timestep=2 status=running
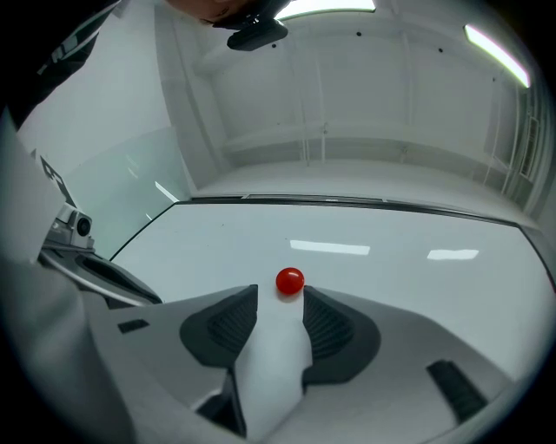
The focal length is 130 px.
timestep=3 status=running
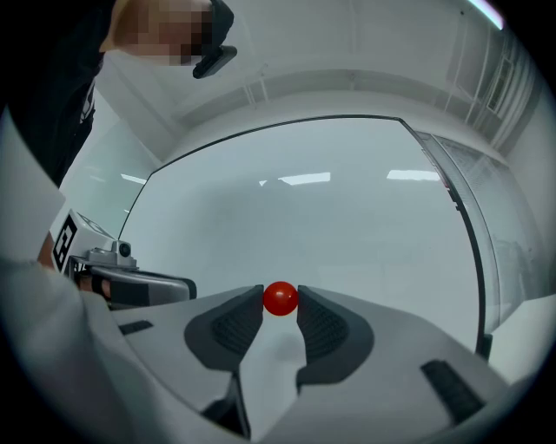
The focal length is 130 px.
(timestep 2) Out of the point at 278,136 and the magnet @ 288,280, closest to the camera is the magnet @ 288,280.
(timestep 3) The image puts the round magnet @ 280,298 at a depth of 9.7 cm.
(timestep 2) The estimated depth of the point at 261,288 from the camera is 13.4 cm.
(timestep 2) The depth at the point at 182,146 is 145.5 cm.
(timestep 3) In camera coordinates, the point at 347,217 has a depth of 18.9 cm.
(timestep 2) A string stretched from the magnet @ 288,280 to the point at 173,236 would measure 29.6 cm.
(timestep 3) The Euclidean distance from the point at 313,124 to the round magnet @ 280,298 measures 42.0 cm.
